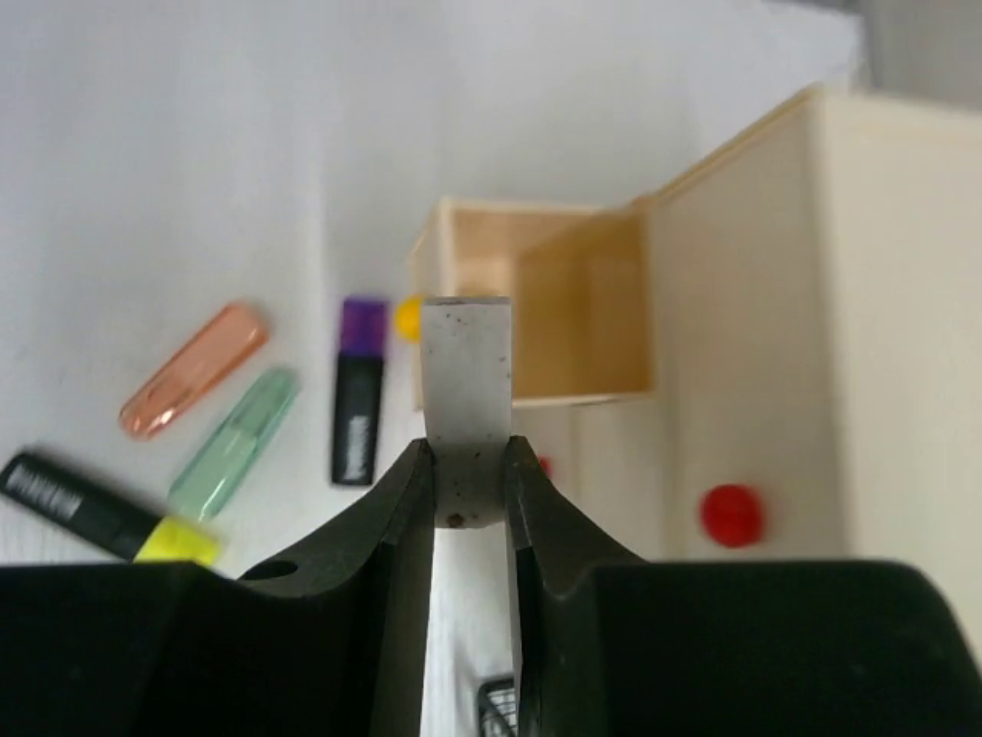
Judging by the photo, is the purple-capped black highlighter located at <362, 315> more to the left or more to the right than the yellow cap located at <175, 538>?
right

I'm curious, is the orange highlighter located at <237, 330> narrower than 6 centimetres?
yes

Take the yellow cap located at <175, 538> as the reference point: in the frame, is the purple-capped black highlighter located at <362, 315> up or down from it?
up

Is the purple-capped black highlighter located at <362, 315> narrower than a width of 5 centimetres?
yes

In the image, to move the orange highlighter located at <237, 330> to the yellow cap located at <175, 538>, is the direction down or up?
down

